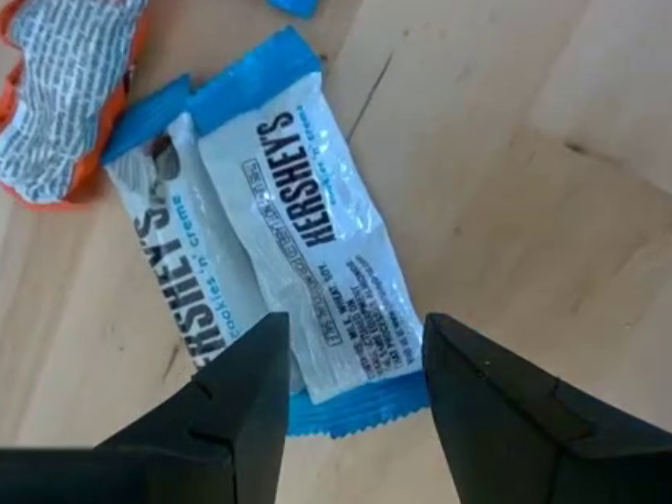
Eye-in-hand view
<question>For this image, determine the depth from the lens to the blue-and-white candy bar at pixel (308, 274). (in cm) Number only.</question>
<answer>11.4</answer>
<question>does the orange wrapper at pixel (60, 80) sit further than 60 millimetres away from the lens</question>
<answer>yep</answer>
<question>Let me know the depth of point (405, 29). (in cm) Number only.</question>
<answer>12.0</answer>
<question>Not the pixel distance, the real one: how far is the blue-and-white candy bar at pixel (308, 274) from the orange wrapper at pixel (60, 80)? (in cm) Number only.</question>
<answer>7.4</answer>
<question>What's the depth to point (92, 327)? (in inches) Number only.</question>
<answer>5.8</answer>
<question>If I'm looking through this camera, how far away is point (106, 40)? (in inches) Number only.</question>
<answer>4.6</answer>
